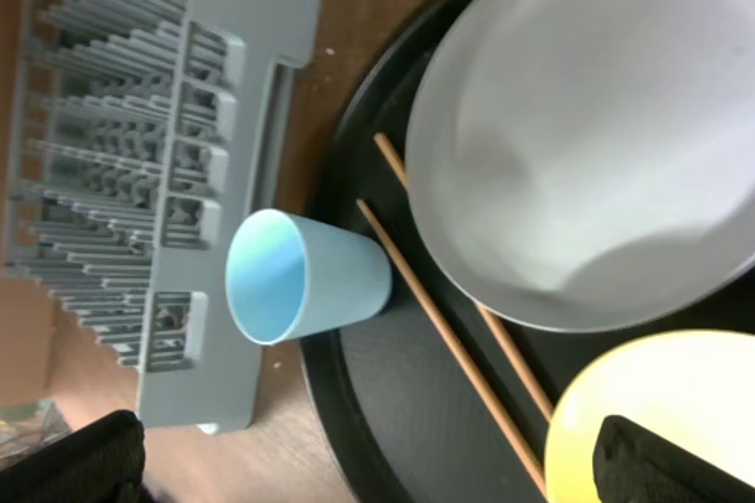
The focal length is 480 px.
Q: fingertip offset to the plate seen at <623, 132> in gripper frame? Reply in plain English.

The hand-frame displacement from the fingertips to the plate seen at <623, 132> is 119 millimetres to the right, 35 millimetres up and 156 millimetres forward.

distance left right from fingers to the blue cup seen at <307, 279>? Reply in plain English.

I need to move sideways to line up with the blue cup seen at <307, 279>, and the move is 32 millimetres to the left.

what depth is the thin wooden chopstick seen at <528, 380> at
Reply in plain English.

The thin wooden chopstick seen at <528, 380> sits 246 millimetres from the camera.

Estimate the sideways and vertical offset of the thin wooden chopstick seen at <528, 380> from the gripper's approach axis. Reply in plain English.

To center the thin wooden chopstick seen at <528, 380> on the tool axis, the gripper moves 83 millimetres to the right and 87 millimetres down.

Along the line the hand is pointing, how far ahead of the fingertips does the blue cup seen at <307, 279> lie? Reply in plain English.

The forward offset of the blue cup seen at <307, 279> from the gripper's fingertips along the tool axis is 149 millimetres.

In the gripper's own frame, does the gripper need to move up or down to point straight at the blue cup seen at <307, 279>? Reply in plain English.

For pointing at the blue cup seen at <307, 279>, the required vertical shift in the gripper frame is down.

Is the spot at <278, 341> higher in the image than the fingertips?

Yes.

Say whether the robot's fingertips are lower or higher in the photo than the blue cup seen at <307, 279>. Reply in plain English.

The robot's fingertips are lower in the photo.

